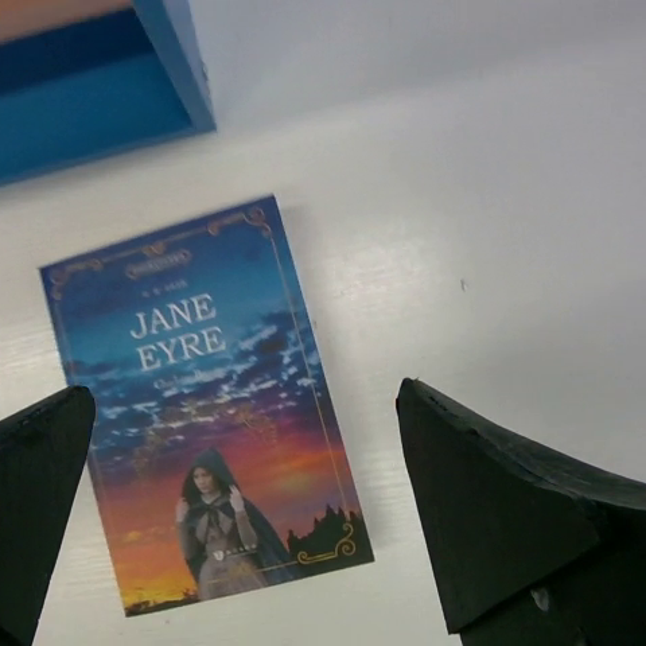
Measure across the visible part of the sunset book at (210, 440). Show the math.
Physical span ~ 20.5 cm
Endpoints: (154, 232), (251, 590)
Span in the image = sqrt((251 - 154)**2 + (590 - 232)**2) = 371 px
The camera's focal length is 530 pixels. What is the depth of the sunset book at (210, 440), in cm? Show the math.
Depth = focal length * physical span / span in the image = 530 * 20.5 / 371 = 29.3 cm
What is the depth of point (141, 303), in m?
0.299
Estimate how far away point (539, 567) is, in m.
0.074
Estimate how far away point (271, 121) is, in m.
0.323
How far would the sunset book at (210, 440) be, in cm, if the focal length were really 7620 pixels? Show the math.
Depth = focal length * physical span / span in the image = 7620 * 20.5 / 371 = 421.1 cm
